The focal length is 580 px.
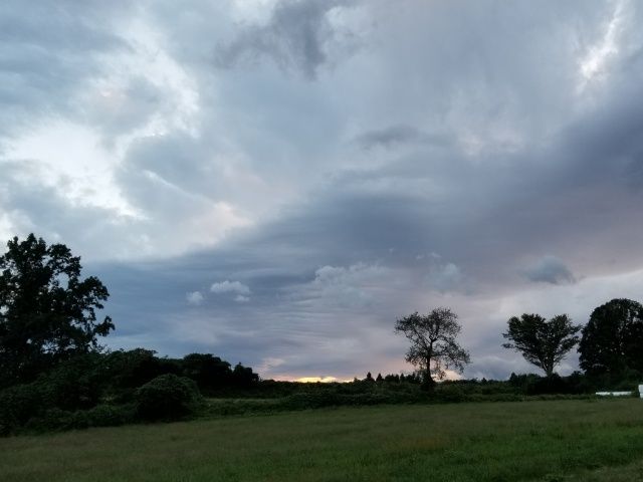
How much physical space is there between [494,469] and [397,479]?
264cm

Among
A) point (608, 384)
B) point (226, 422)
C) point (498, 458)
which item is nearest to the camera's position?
point (498, 458)

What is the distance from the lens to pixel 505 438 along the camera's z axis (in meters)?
21.0

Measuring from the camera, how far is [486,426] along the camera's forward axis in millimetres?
25547

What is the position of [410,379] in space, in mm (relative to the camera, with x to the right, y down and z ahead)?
(10557, 16402, 69188)

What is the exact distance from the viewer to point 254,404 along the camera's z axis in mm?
45375

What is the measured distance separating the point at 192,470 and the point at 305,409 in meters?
28.4

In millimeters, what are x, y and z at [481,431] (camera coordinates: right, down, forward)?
(6441, 7652, 23422)

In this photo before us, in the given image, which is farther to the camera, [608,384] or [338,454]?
[608,384]

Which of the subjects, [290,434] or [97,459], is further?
[290,434]

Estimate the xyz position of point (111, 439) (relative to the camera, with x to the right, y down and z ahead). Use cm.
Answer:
(-1103, 1040, 3053)

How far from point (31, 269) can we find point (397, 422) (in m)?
38.1

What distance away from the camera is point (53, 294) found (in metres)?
52.9

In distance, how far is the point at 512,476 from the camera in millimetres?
14477

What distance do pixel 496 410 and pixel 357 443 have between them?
18259 millimetres

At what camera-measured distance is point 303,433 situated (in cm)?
2688

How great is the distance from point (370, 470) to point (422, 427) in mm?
11267

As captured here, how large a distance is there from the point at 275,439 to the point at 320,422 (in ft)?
29.4

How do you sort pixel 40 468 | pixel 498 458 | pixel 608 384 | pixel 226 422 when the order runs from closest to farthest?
pixel 498 458, pixel 40 468, pixel 226 422, pixel 608 384

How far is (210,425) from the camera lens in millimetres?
35250

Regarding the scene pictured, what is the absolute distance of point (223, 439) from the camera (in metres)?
26.4

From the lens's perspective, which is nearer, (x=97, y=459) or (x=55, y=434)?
(x=97, y=459)

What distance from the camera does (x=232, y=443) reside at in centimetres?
2438
